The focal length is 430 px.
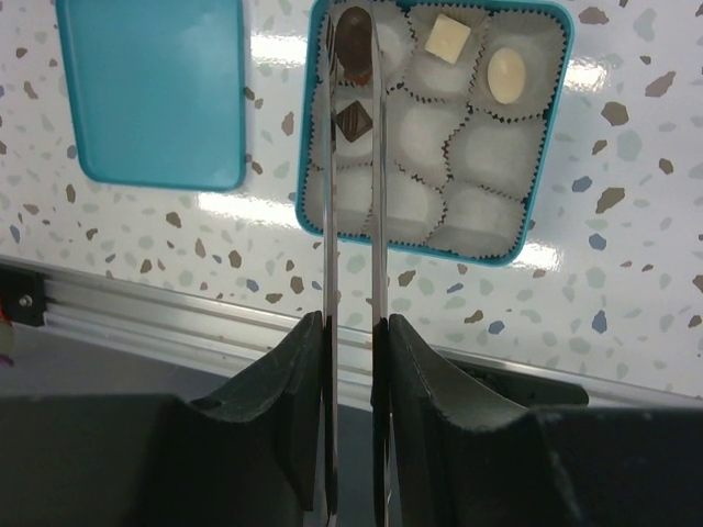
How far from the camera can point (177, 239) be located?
1.489 ft

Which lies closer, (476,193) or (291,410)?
(291,410)

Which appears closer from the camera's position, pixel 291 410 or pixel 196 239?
pixel 291 410

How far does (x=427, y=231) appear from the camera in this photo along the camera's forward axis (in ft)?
1.20

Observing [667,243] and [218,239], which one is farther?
[218,239]

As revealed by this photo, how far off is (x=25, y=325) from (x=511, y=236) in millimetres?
580

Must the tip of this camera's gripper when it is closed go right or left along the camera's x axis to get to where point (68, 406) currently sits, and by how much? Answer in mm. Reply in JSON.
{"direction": "left", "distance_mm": 21}

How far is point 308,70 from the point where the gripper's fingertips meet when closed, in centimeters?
25.3

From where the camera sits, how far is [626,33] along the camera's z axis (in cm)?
31.8

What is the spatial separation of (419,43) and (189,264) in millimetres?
310

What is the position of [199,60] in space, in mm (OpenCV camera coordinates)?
(-148, -192, 393)

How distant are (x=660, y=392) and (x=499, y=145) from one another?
26.8 cm

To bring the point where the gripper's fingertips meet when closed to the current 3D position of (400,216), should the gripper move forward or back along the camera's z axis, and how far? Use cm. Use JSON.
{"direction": "forward", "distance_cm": 22.7}

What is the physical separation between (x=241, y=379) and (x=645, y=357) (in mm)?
409

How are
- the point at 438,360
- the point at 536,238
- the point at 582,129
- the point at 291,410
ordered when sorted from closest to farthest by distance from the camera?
the point at 291,410 → the point at 438,360 → the point at 582,129 → the point at 536,238

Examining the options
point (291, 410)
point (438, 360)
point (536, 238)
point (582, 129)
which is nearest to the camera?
point (291, 410)

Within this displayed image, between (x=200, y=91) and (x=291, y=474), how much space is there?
407mm

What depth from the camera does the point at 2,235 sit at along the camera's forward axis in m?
0.51

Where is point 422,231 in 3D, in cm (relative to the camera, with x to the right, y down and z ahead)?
(5.3, -3.3, 36.9)

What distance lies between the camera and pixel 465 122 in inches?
13.65

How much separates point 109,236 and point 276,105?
0.798 ft

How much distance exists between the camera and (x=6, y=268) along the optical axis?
1.657 ft

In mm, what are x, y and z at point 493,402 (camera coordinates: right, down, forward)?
(22, 22, 72)

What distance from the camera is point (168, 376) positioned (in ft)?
1.66

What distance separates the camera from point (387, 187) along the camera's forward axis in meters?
0.37

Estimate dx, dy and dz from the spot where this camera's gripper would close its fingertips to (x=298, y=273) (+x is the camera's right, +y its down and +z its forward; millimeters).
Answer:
(-61, -14, 284)

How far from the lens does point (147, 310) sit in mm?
486
